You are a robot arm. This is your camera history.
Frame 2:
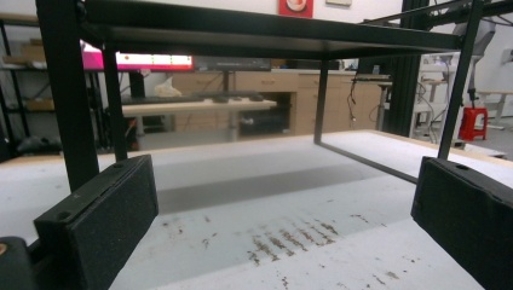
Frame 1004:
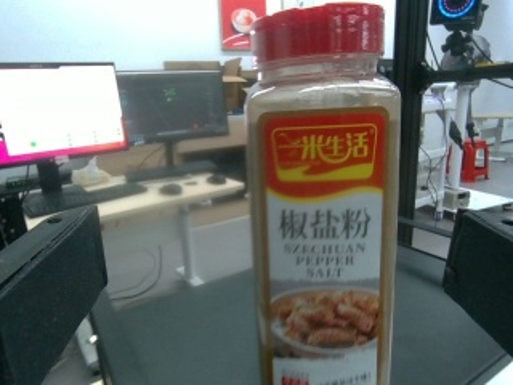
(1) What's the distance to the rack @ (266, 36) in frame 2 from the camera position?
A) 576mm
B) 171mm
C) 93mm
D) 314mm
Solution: B)
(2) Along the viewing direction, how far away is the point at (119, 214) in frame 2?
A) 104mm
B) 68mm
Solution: B)
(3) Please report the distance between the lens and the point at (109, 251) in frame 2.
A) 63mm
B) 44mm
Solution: A)
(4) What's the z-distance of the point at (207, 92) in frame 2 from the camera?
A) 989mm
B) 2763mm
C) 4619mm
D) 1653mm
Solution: D)
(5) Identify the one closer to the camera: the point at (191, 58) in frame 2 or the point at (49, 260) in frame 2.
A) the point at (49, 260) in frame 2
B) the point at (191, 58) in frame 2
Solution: A)
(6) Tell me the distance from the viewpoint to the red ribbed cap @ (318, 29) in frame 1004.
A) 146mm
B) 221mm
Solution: A)
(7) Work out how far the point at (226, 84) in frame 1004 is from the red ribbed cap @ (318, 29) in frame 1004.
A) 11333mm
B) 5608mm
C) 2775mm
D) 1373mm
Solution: C)
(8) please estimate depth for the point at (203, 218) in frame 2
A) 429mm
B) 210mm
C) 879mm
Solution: B)
